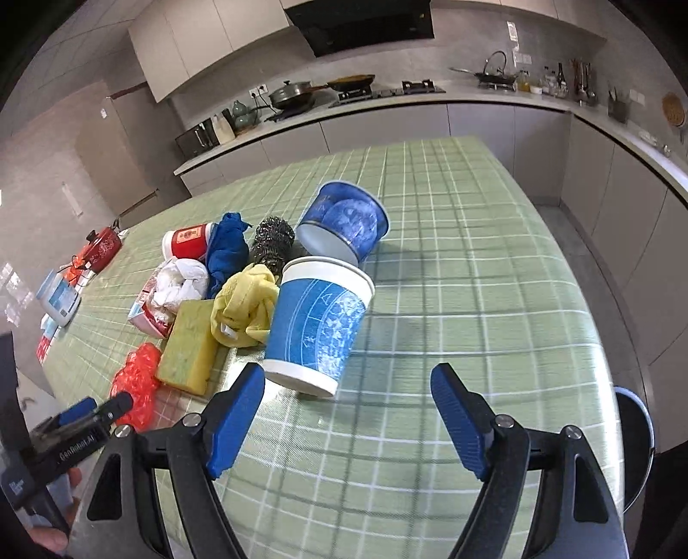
the fallen blue paper cup at x=317, y=318 distance from viewpoint	0.16 m.
estimated depth of point x=244, y=331	0.22 m.
point x=215, y=91 depth estimate	1.57 m.
point x=167, y=153 distance from viewpoint	1.71 m.
depth of point x=222, y=437	0.07 m.
depth reading for point x=397, y=296	0.22 m.
3D dist point x=397, y=296 to point x=412, y=189	0.19 m.
